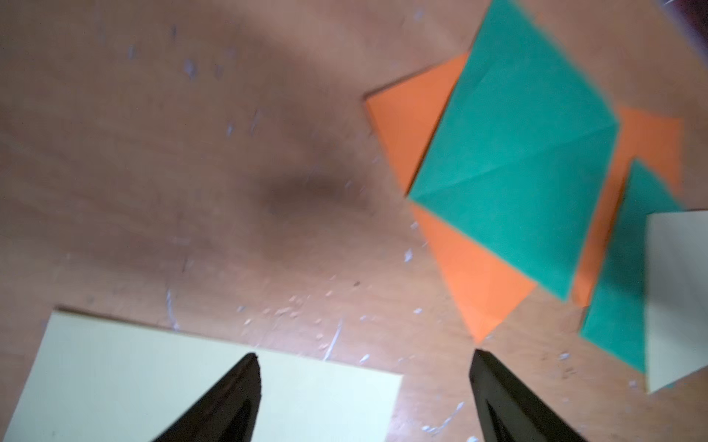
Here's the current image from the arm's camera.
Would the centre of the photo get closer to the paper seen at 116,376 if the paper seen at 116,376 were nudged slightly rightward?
Yes
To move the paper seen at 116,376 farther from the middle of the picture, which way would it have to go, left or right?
Left
